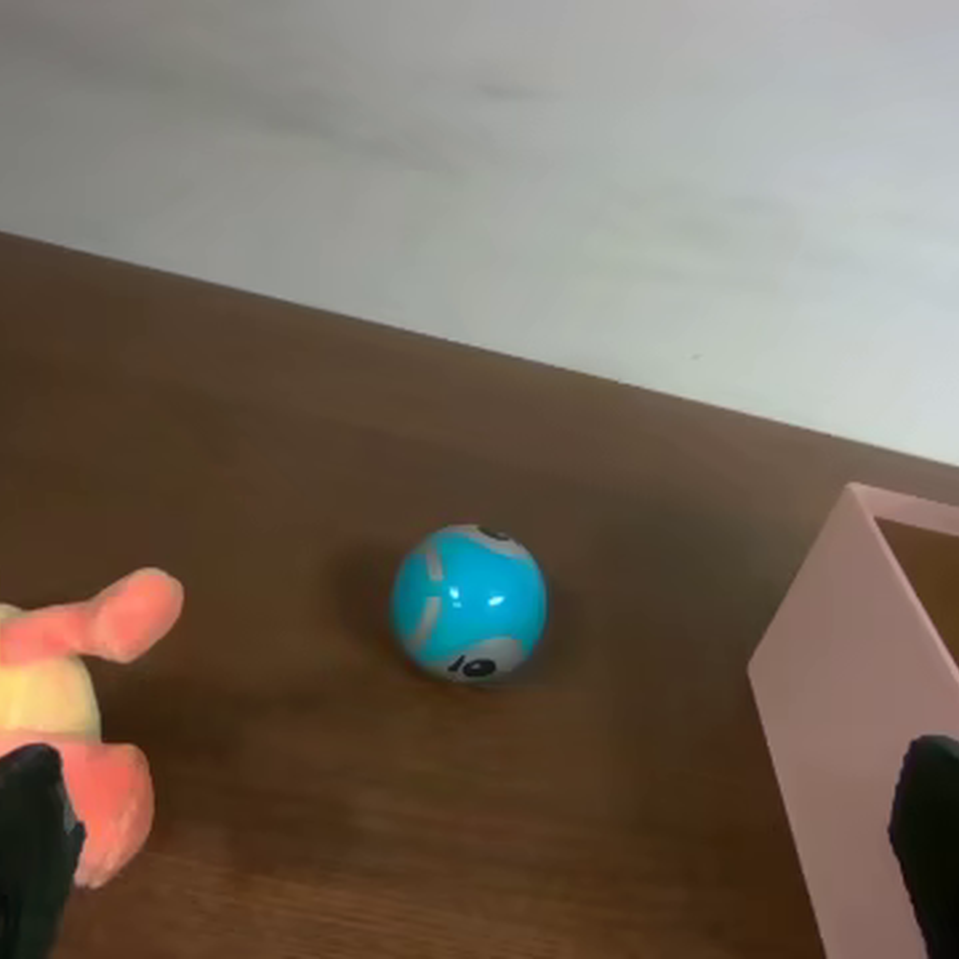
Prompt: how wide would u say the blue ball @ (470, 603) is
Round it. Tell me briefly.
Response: Width-wise, the blue ball @ (470, 603) comes in at 2 in.

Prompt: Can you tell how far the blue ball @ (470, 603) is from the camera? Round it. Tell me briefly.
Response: The blue ball @ (470, 603) is at a depth of 12 in.

